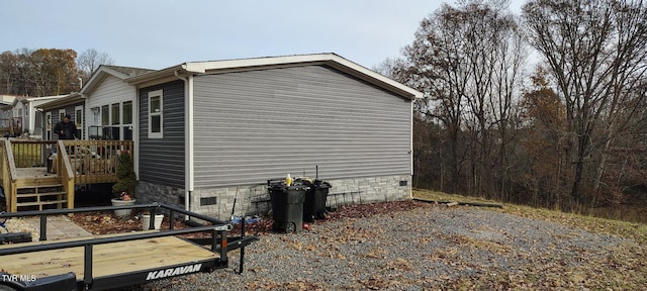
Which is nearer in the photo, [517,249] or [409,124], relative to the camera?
[517,249]

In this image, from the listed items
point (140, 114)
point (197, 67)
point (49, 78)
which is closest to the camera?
point (197, 67)

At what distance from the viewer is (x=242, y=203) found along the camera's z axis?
940 centimetres

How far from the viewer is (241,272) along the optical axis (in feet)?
16.8

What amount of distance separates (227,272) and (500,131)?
72.1ft

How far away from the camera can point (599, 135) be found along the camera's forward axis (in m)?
19.4

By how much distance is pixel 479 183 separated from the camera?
24.6 metres

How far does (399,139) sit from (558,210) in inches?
247

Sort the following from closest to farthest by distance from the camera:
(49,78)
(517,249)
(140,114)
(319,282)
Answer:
(319,282) → (517,249) → (140,114) → (49,78)

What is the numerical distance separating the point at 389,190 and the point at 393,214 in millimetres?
2259

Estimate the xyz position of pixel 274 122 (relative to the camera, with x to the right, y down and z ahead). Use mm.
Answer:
(-1150, -534, 9945)

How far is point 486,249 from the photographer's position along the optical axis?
22.5ft

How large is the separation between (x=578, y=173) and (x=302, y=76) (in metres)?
15.3

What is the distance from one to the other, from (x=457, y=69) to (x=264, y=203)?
1853 cm

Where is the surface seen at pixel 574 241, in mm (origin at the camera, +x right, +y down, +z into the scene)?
(4546, 1747, 7672)

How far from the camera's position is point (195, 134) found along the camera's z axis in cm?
870

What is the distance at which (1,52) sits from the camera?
56.8m

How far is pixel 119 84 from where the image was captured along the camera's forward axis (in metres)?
11.5

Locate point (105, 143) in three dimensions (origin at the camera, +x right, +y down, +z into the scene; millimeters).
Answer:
(-5263, -37, 10242)

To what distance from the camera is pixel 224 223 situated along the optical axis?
4.05 metres

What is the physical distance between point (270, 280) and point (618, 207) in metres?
18.5

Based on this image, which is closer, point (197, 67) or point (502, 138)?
point (197, 67)

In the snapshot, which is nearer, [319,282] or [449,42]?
[319,282]
